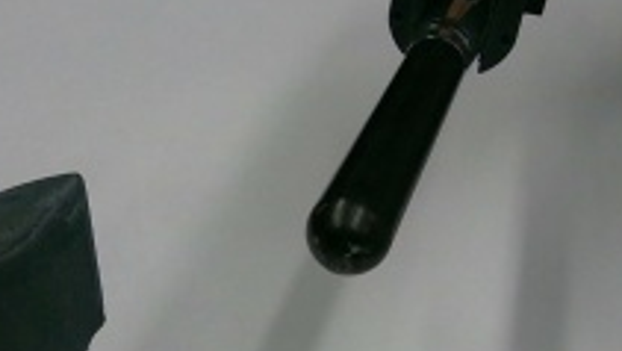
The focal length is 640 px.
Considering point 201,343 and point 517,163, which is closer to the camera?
point 201,343

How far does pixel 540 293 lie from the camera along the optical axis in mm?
236

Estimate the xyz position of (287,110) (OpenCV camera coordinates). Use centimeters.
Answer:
(-1.2, -3.4, 35.2)

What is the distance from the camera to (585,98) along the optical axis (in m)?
0.358

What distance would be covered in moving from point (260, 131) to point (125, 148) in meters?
0.068

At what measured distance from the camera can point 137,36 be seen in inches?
17.05

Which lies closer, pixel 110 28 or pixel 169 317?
pixel 169 317

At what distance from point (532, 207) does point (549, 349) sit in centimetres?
8.0

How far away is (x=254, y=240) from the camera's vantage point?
0.870 ft

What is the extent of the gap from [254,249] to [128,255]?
0.166ft

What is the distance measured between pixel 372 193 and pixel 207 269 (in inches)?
5.58

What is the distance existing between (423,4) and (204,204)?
0.138m

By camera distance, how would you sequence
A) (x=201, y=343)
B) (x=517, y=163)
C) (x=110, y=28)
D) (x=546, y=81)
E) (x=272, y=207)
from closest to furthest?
(x=201, y=343)
(x=272, y=207)
(x=517, y=163)
(x=546, y=81)
(x=110, y=28)

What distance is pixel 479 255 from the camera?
0.254m

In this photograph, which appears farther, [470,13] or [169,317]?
[169,317]

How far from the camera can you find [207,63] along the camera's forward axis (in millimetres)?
400

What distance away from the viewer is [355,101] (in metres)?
0.357

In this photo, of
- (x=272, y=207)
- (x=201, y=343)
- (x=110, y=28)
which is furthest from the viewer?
(x=110, y=28)

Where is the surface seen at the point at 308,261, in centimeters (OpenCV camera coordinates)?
(-0.1, 3.4, 25.5)

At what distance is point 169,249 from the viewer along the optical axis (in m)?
0.262

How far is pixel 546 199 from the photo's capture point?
0.929 ft

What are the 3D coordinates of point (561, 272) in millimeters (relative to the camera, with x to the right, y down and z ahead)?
(99, 38, 245)

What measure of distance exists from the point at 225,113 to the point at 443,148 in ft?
0.385
